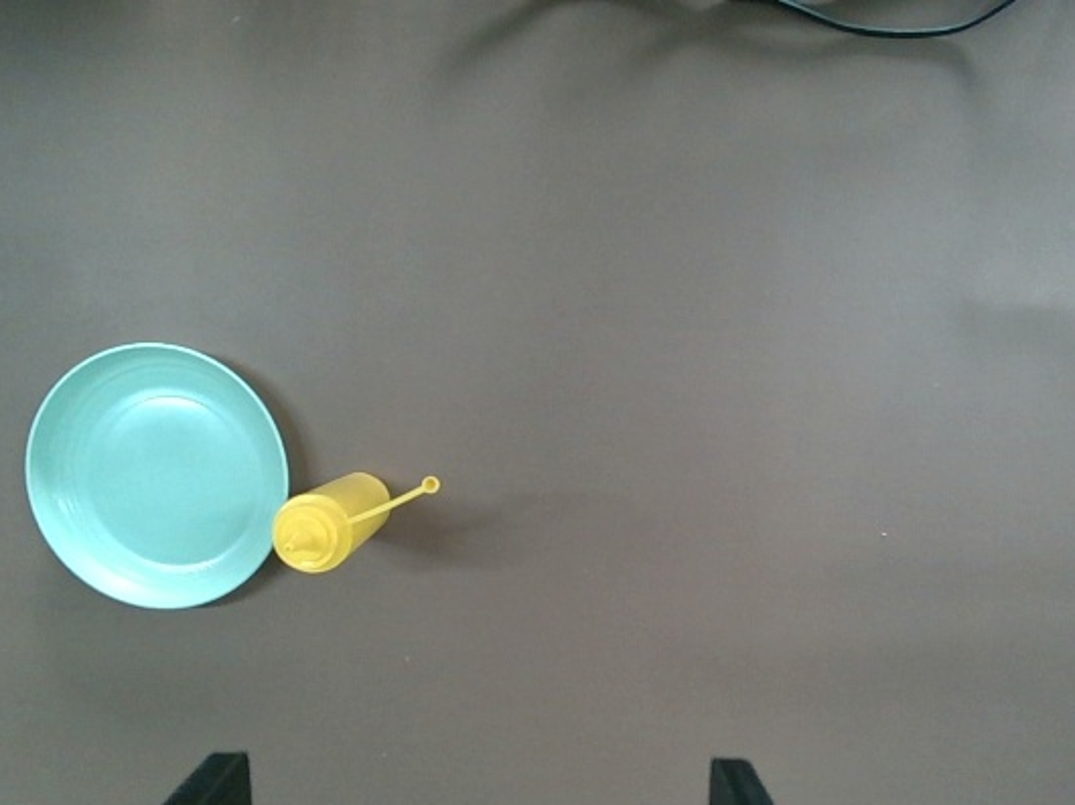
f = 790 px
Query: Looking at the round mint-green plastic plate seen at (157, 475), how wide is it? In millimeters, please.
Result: 194 millimeters.
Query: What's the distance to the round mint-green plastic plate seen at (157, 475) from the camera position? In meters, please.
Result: 0.599 meters.
